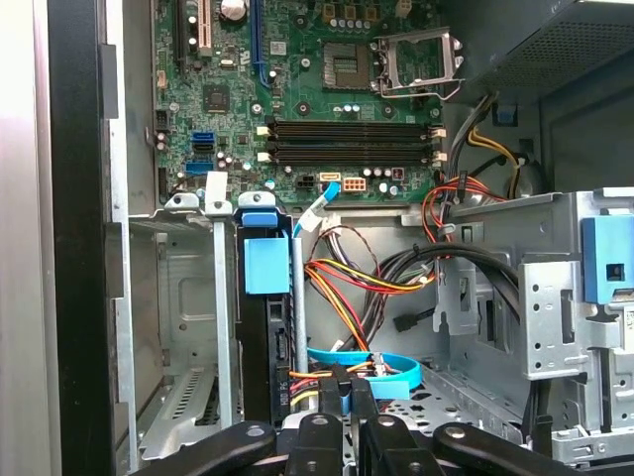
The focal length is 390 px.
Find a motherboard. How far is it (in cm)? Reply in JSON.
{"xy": [269, 99], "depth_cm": 32.3}
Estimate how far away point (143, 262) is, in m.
0.278
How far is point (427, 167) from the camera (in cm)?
34.4
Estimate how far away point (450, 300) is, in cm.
30.2
